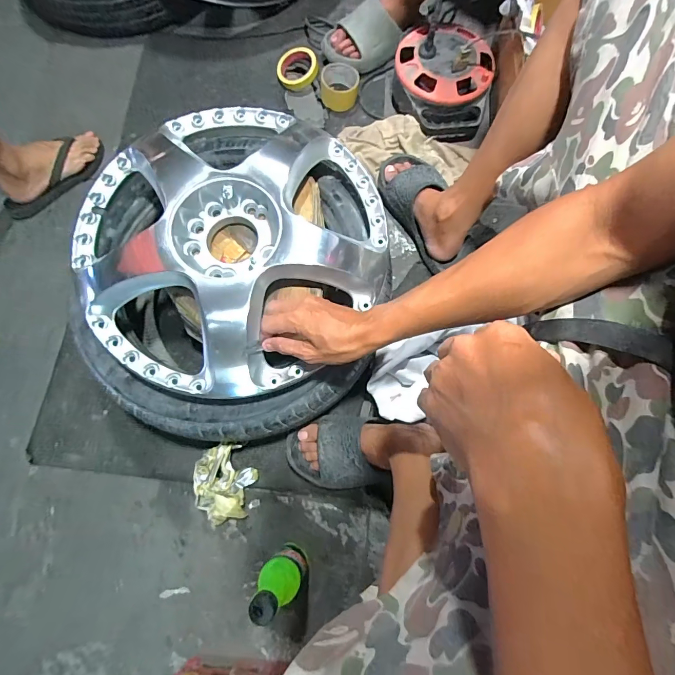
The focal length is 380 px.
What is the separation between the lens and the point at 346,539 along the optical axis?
0.62m

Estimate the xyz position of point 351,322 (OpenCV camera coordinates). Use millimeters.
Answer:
(16, -17, 438)

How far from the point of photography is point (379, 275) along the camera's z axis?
0.65 m

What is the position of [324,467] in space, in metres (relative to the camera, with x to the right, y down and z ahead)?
(-0.020, 0.208, 0.608)

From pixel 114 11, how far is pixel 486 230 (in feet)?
3.33

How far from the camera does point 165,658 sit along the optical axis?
0.59m

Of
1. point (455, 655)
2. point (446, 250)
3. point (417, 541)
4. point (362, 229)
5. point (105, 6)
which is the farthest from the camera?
point (105, 6)

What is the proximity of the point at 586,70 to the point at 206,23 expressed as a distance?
94.2cm

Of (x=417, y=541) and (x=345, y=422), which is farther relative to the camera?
(x=345, y=422)

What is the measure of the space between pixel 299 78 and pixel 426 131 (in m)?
0.36

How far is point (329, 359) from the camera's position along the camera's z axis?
1.461 ft

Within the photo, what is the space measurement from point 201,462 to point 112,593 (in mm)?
247

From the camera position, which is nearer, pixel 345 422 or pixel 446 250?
pixel 345 422

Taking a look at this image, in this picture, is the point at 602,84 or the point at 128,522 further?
the point at 128,522

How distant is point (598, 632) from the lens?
132 millimetres

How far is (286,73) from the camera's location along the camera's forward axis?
920 millimetres

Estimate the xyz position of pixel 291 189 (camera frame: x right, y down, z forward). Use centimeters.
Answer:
(-6.7, -21.5, 55.2)

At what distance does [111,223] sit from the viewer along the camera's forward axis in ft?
2.04

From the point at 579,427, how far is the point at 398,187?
25.69 inches

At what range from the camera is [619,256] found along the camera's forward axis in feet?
0.98

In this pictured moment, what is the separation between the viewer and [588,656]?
0.13m

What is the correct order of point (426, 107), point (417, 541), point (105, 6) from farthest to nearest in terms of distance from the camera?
1. point (105, 6)
2. point (426, 107)
3. point (417, 541)

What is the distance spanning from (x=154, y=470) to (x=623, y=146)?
0.78m
